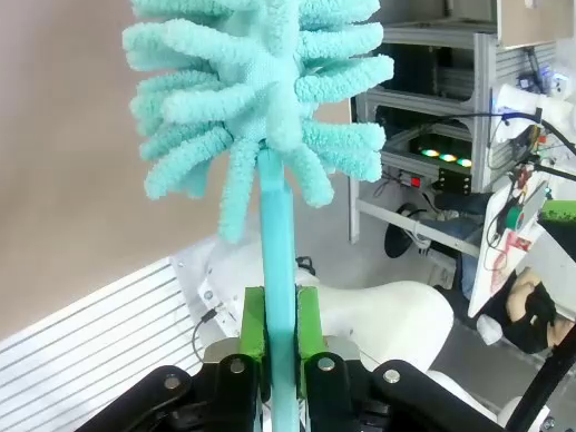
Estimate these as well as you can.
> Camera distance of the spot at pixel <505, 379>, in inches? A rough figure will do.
roughly 102 in
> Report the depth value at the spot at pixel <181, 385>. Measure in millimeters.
roughly 92 mm
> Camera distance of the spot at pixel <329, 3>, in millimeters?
roughly 100 mm
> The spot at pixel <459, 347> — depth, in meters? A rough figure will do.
roughly 2.92 m
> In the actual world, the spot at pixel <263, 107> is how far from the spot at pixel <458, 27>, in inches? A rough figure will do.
roughly 84 in
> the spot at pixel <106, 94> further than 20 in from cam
nope
